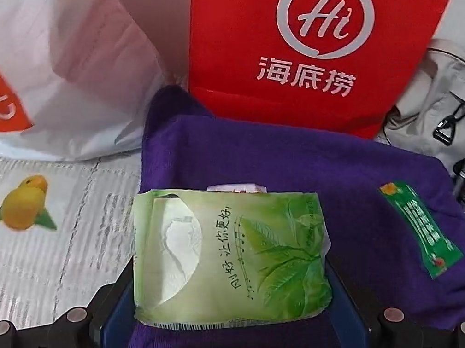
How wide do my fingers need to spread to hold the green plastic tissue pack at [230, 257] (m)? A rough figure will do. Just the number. 0.05
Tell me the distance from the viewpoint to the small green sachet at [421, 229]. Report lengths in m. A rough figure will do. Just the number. 0.26
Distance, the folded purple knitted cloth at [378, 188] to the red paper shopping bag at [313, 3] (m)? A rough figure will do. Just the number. 0.21
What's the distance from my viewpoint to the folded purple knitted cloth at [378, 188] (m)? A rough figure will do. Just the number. 0.30
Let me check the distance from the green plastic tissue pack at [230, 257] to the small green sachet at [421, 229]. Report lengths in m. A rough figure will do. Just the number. 0.27
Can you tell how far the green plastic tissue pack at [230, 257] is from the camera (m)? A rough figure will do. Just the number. 0.10
